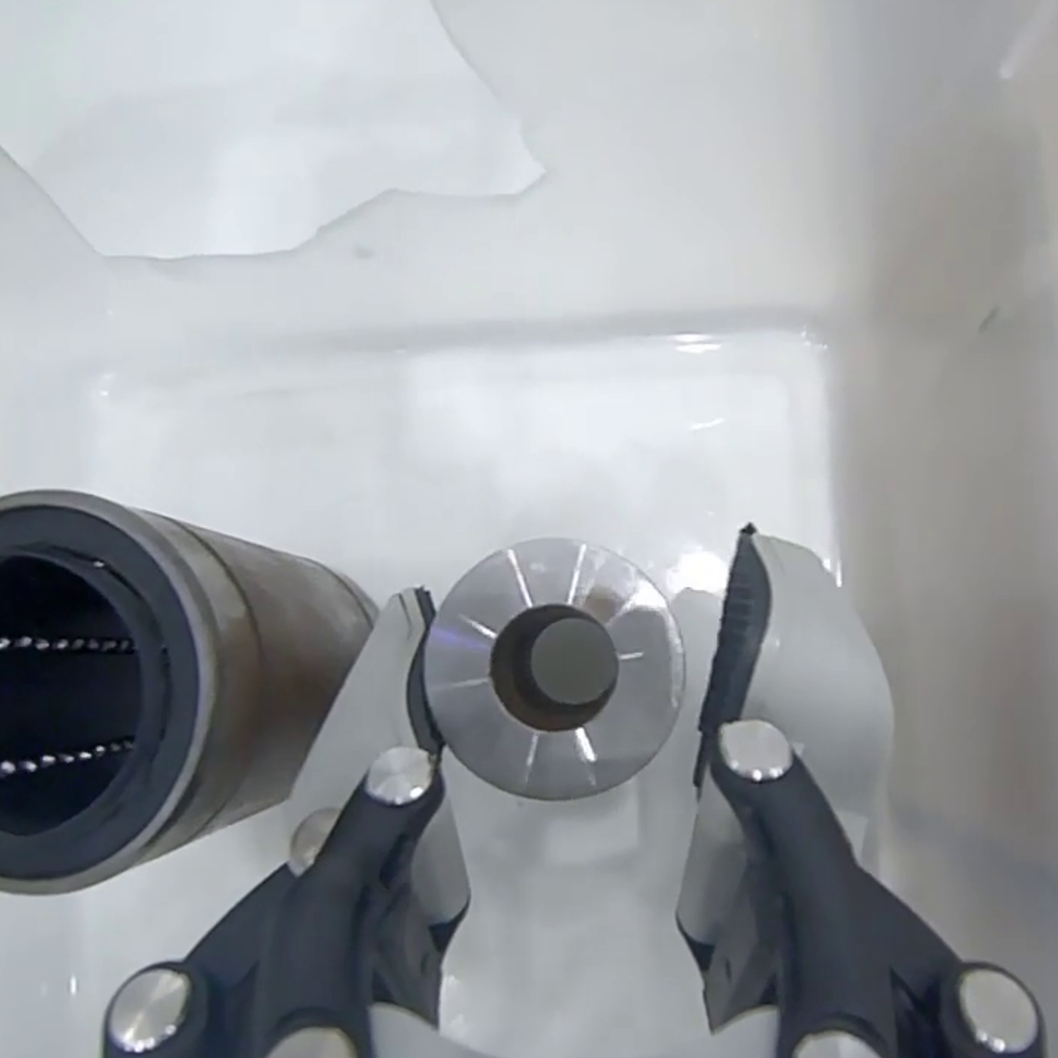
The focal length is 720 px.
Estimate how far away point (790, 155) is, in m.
0.11
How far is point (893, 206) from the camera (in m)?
0.12
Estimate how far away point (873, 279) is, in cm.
13.6
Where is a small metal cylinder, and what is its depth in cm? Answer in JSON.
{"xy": [87, 686], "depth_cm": 11.7}
